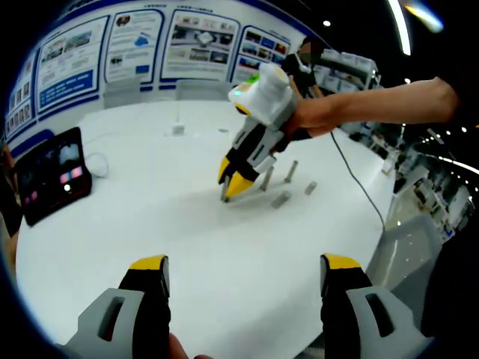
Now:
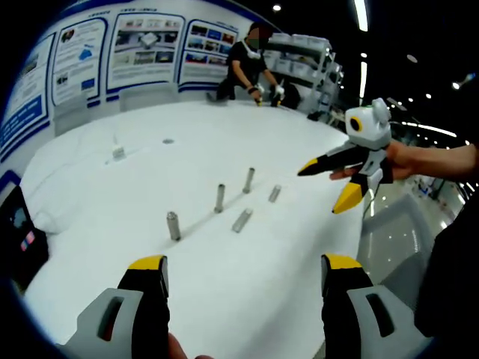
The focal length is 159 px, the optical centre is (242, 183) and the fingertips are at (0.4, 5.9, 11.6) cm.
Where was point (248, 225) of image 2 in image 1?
[285, 205]
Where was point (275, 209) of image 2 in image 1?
[309, 199]
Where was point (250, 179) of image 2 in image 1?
[292, 171]
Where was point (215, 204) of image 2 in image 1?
[262, 183]
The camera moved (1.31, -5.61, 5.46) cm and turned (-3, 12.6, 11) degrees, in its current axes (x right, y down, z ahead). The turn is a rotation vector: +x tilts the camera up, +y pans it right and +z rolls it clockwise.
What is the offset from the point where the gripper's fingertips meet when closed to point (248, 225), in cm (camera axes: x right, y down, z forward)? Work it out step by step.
Same point in image 1: (285, 205)
Lens distortion: small
Without the rotation = (285, 205) rotated by (3, -12.6, -11) degrees = (252, 191)
Disparity in y = 191 - 225 = -34 px
Pixels from centre = 191 - 183 = 8 px
Depth = (focal length × move down - pixels from centre × move ahead) / disparity = (159 × (-5.61) - 8 × 5.46) / (-34) = (-891.99 - 43.68) / (-34) = -935.67 / (-34) = 27.5 cm
Right of the camera ≈ 1.1 cm
Down from the camera ≈ 7.5 cm
From the fingertips = (right, down, depth) - fingertips = (1.1, 7.5, 27.5) - (0.4, 5.9, 11.6) = (0.7, 1.6, 15.9) cm
Between the fingers? no
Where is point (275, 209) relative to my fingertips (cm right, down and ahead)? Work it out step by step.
Same point in image 1: (309, 199)
Lens distortion: small
Without the rotation = (309, 199) rotated by (3, -12.6, -11) degrees = (272, 181)
Disparity in y = 181 - 209 = -28 px
Pixels from centre = 181 - 183 = -2 px
Depth = (focal length × move down - pixels from centre × move ahead) / disparity = (159 × (-5.61) - (-2) × 5.46) / (-28) = (-891.99 - (-10.92)) / (-28) = -881.07 / (-28) = 31.5 cm
Right of the camera ≈ 6.9 cm
Down from the camera ≈ 5.2 cm
From the fingertips = (right, down, depth) - fingertips = (6.9, 5.2, 31.5) - (0.4, 5.9, 11.6) = (6.5, -0.7, 19.9) cm
Between the fingers? no
